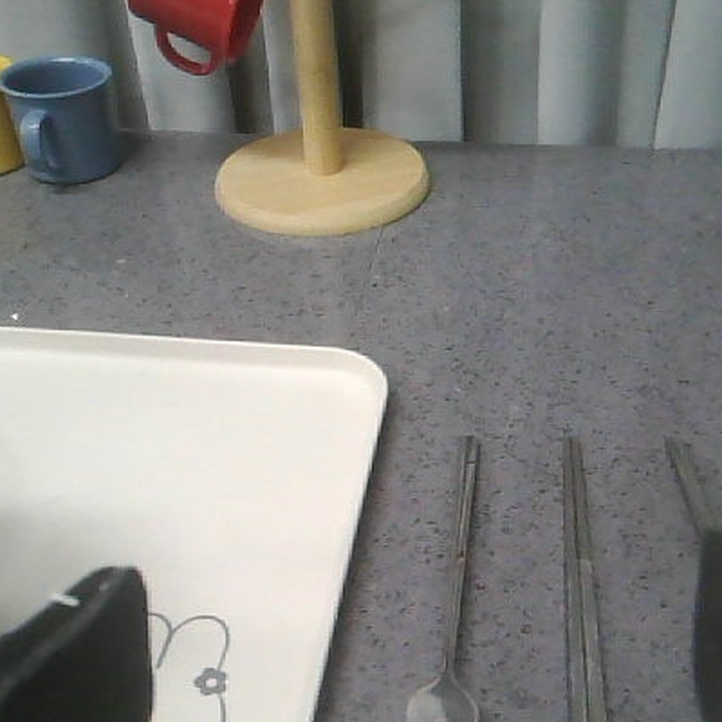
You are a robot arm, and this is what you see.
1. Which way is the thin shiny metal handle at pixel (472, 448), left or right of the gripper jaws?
right
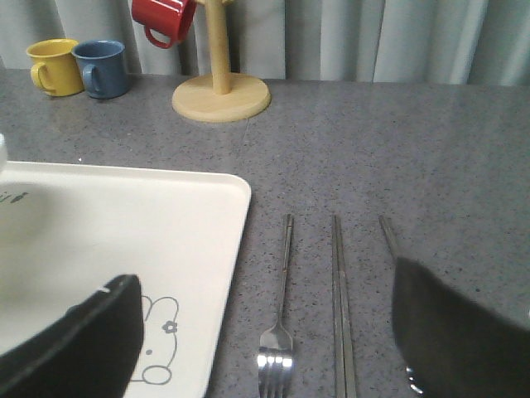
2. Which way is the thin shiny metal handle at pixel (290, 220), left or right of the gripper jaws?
right
